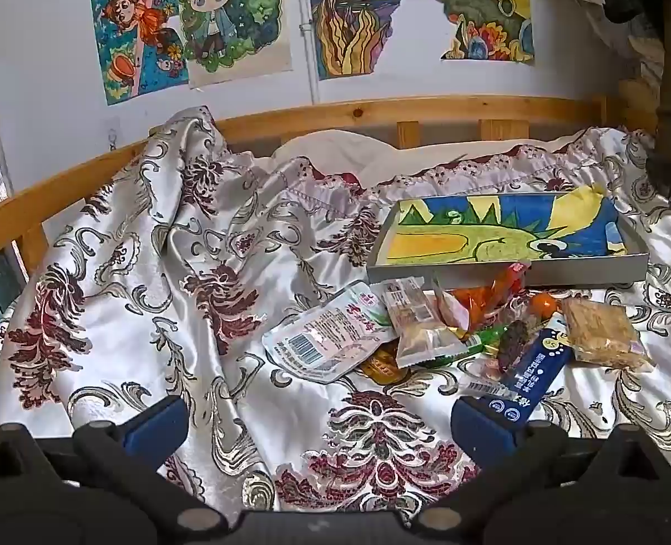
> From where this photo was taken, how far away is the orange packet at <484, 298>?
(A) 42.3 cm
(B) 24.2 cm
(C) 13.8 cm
(A)
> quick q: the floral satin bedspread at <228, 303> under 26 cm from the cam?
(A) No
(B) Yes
(A)
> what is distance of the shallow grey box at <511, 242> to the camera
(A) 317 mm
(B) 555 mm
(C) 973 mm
(B)
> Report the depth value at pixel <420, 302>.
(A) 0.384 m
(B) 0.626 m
(A)
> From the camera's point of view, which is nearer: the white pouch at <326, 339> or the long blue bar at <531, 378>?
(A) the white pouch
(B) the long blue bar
(B)
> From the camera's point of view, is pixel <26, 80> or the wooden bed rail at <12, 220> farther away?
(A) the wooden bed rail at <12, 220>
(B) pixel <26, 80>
(B)
